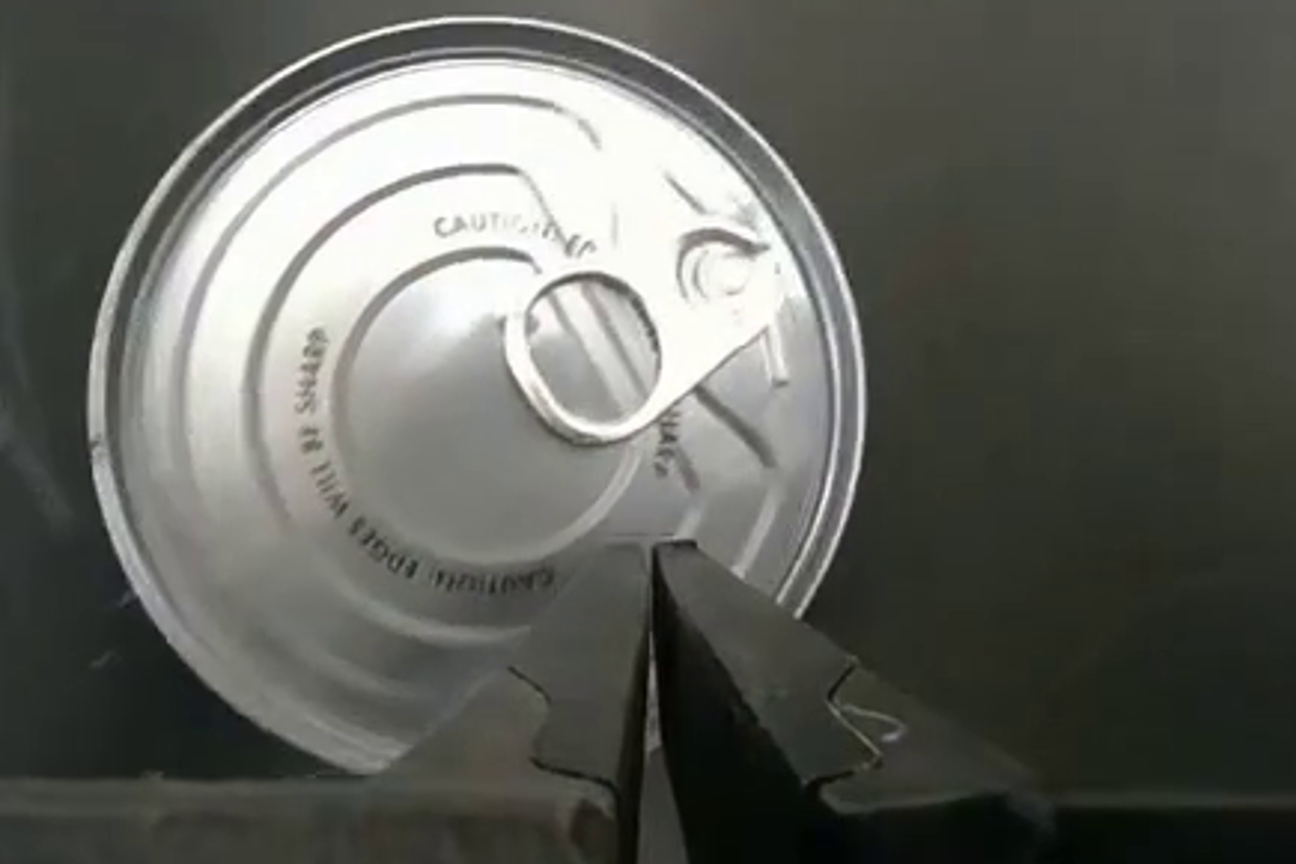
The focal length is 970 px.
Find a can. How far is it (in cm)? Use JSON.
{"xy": [478, 344], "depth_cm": 12.8}
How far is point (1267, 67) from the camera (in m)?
0.153
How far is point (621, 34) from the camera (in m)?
0.140
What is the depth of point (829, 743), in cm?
6.2
